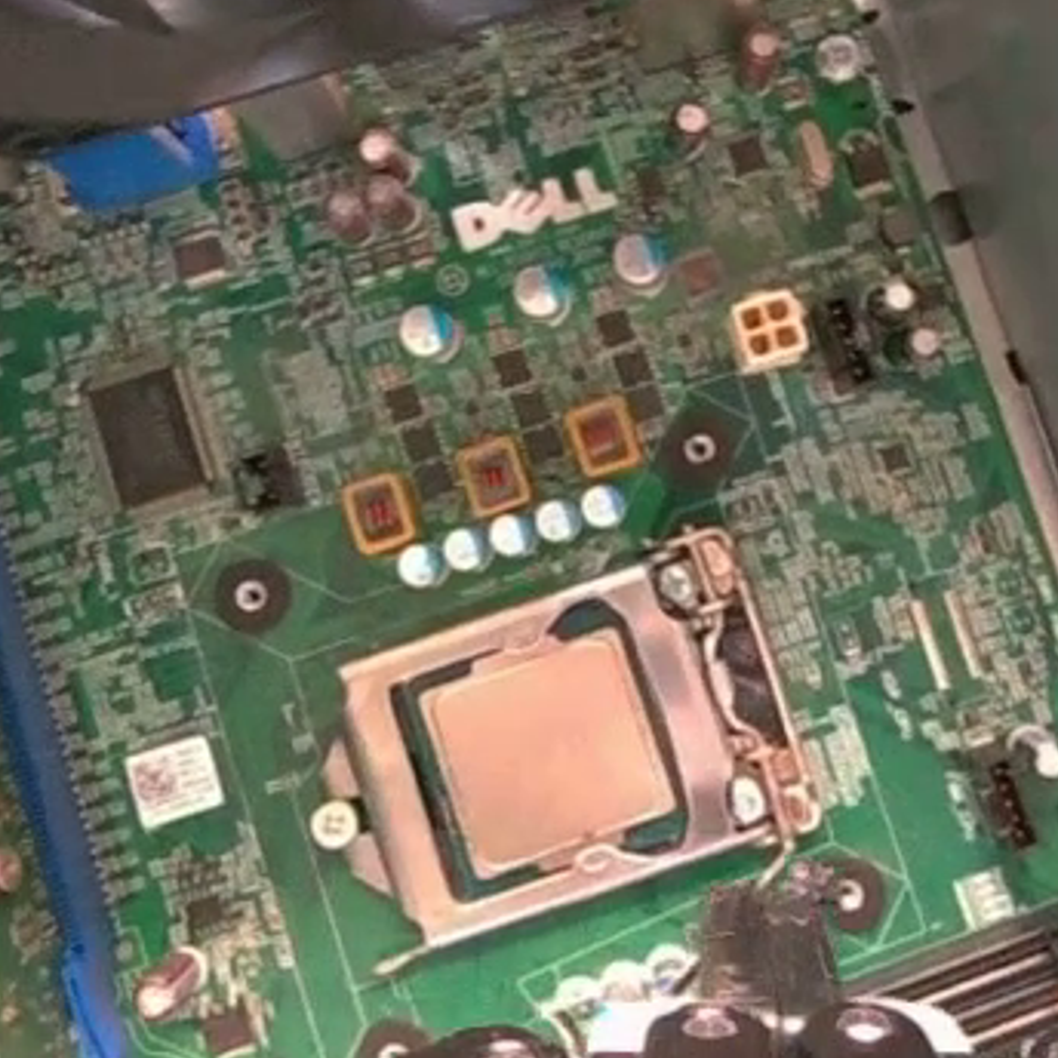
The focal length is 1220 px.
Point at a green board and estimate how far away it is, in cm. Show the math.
Location: (865, 490)
Endpoints: (43, 665), (1000, 423)
Size in pixels = √((1000 - 43)² + (665 - 423)²) = 987 px
Real size ≈ 15.9 cm
Distance from the camera = focal length × real size / size in pixels = 1220 × 15.9 / 987 = 19.7 cm
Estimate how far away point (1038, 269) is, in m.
0.195
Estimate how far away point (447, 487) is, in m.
0.196
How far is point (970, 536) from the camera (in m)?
0.202
